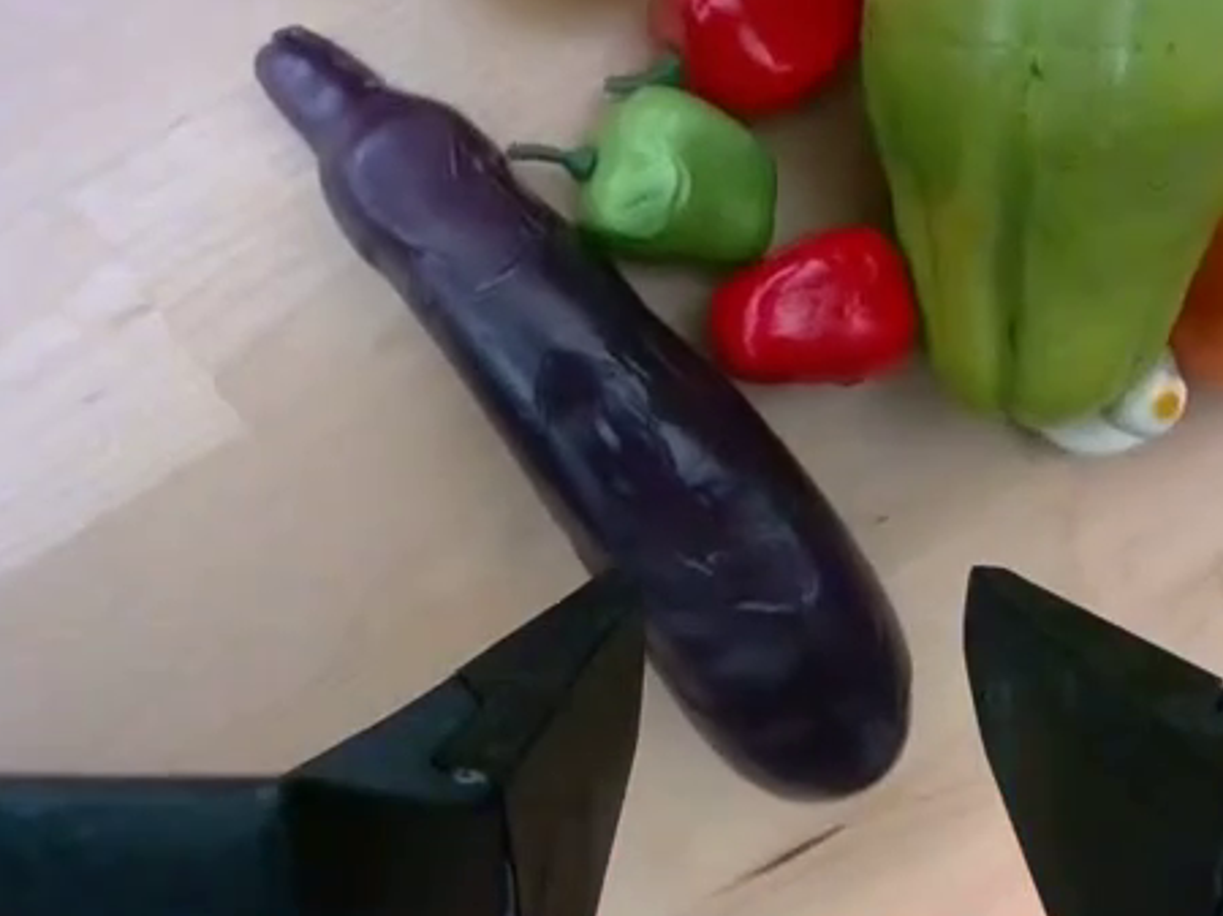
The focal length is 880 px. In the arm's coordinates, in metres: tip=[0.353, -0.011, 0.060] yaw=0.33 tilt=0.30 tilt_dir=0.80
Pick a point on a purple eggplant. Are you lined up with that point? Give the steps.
Purple eggplant: at (610, 417)
Where the gripper would land: (736, 557)
Gap right in the image ≈ -0.016 m
Gap up in the image ≈ 0.020 m
Image right, in the arm's axes = (cos(yaw), sin(yaw)) = (cos(0.33), sin(0.33)) = (0.946, 0.324)
Image up, in the arm's axes = (-sin(yaw), cos(yaw)) = (-0.324, 0.946)
Move = gap right × image right + gap up × image up = -0.016 × (0.946, 0.324) + 0.020 × (-0.324, 0.946) = (-0.022, 0.014) m
Target = tip + move = (0.353, -0.011) + (-0.022, 0.014) = (0.331, 0.003) m
Distance to move = √((-0.022)² + 0.014²) = 0.026 m
Lined up (within 0.02 m)? 0.026 ≥ 0.02, so no
